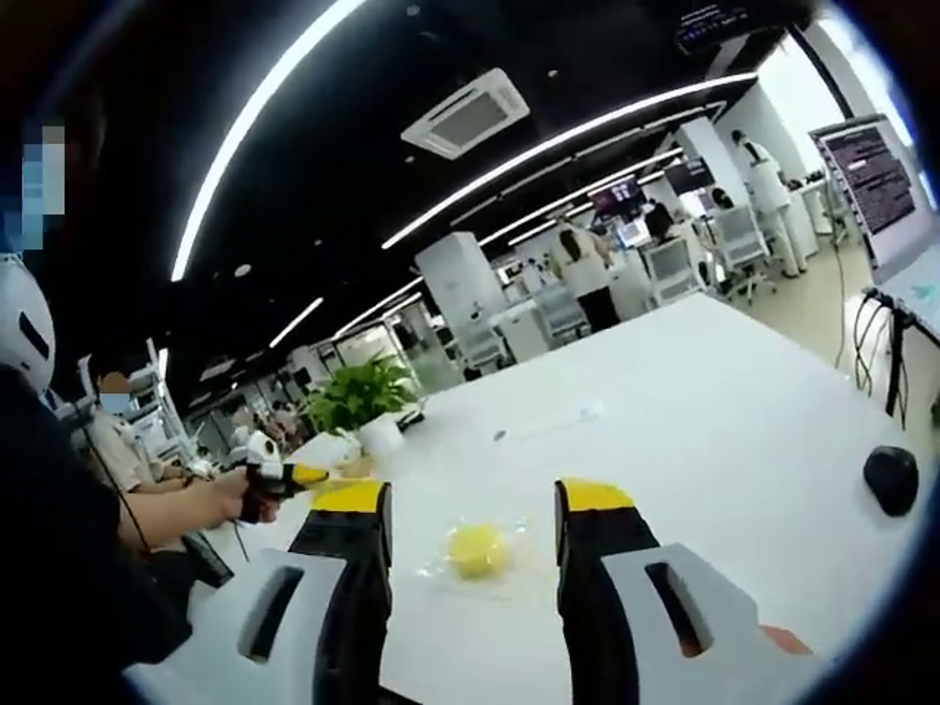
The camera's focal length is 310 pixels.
How much distance lies between the plant near (363, 392) and the small round yellow silicone block near (478, 551), point to point? Tell me briefly.
Answer: Just about 67.8 centimetres.
Edge to edge, how wide is the plant? Tell me briefly.
Answer: 18.2 centimetres
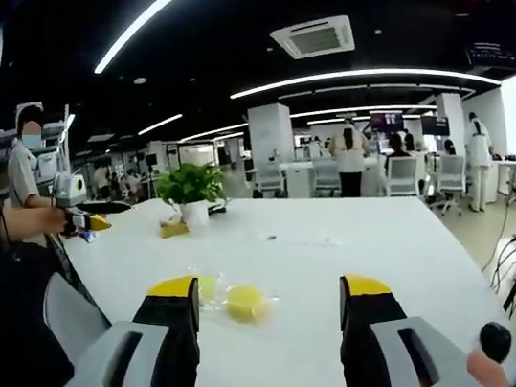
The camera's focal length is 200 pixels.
How much distance lies between the plant near (193, 183) and the small round yellow silicone block near (246, 303), point to point? Tell me briefly.
Answer: Just about 67.5 centimetres.
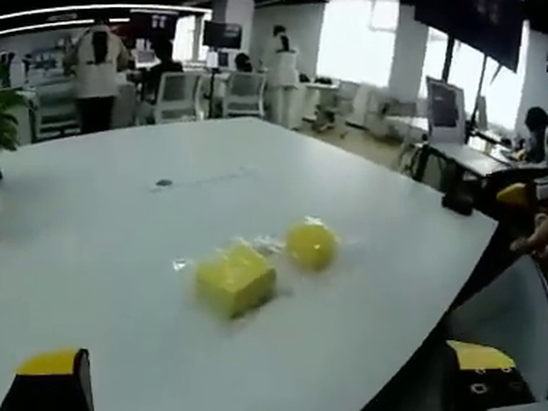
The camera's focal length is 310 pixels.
How much distance lies between the round yellow silicone block near (310, 240) and the square yellow silicone block near (236, 281), point to point? Tell me briefly.
Answer: Just about 15.3 centimetres.
